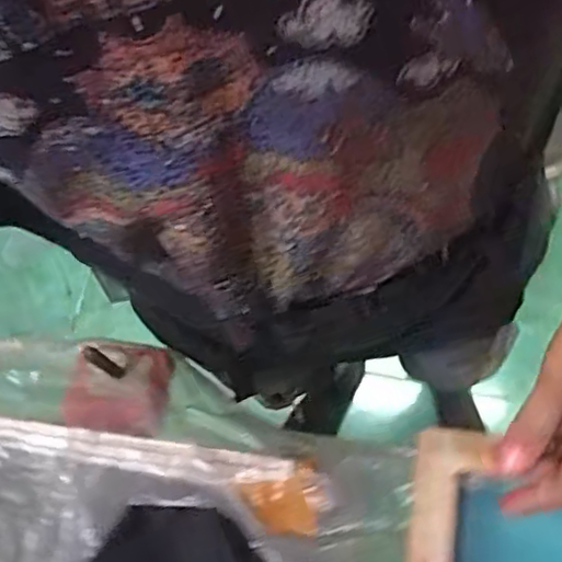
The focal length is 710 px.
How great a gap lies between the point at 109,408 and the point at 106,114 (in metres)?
0.396

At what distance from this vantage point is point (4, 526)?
22.55 inches

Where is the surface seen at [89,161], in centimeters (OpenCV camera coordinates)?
(-7.3, -4.6, 28.1)

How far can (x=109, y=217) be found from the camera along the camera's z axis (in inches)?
12.03

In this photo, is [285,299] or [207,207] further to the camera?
[285,299]

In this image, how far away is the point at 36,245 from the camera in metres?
1.614

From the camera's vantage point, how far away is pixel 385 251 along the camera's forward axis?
34.8 cm

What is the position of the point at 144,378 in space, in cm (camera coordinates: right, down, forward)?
(-11.7, 8.5, 61.9)

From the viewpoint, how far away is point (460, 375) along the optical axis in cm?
86.7

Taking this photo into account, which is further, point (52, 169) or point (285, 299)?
point (285, 299)

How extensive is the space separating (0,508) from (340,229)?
41.6 centimetres

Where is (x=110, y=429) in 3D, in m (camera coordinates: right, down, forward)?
(-0.140, 0.124, 0.594)

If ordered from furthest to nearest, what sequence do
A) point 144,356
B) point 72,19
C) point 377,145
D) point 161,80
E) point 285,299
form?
1. point 144,356
2. point 285,299
3. point 377,145
4. point 161,80
5. point 72,19

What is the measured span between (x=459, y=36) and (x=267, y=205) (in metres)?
0.117

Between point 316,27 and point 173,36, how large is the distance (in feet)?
0.148

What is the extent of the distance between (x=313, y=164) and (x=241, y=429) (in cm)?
37.9

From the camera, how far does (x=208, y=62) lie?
0.237m

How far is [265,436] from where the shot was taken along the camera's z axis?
24.13 inches

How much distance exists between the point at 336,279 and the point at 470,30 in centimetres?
17.1

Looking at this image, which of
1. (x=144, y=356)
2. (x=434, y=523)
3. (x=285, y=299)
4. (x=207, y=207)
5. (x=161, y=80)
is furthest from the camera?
(x=144, y=356)

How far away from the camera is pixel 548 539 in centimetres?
54.6

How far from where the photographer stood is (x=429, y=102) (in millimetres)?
248
